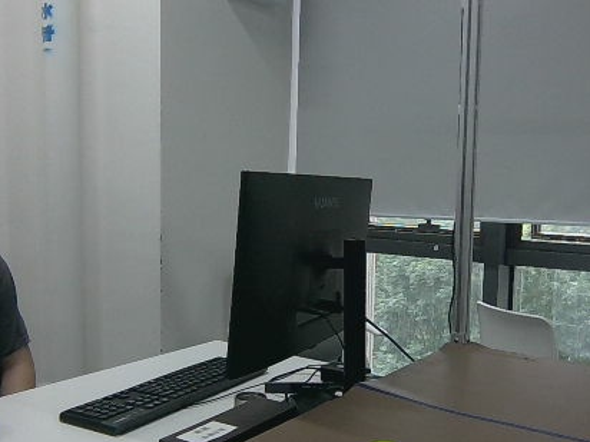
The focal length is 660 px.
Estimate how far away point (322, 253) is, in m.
1.245
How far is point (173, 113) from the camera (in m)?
2.371
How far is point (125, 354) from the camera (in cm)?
249.4
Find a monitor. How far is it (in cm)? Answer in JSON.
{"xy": [302, 223], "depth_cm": 115.7}
